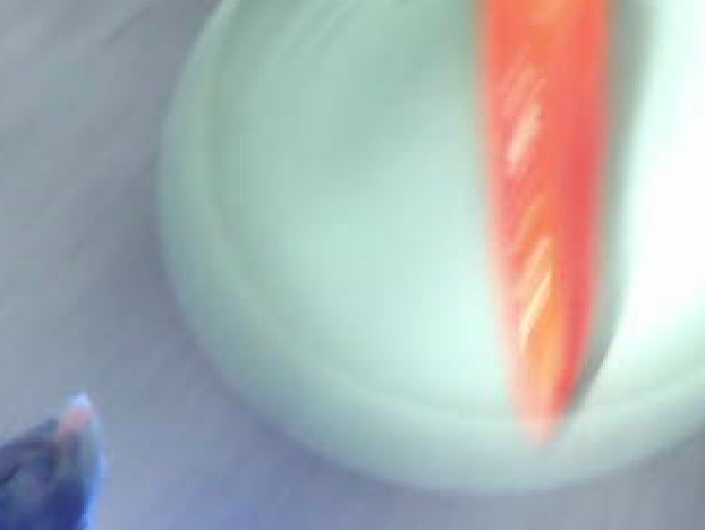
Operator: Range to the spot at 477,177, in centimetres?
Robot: 31 cm.
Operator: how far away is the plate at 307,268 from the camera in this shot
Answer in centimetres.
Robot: 32 cm.
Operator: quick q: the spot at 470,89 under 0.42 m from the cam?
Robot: Yes.
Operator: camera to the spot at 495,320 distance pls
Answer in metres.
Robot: 0.30 m.
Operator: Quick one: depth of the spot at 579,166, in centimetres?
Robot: 27 cm.
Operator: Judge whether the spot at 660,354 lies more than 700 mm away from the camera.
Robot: No.
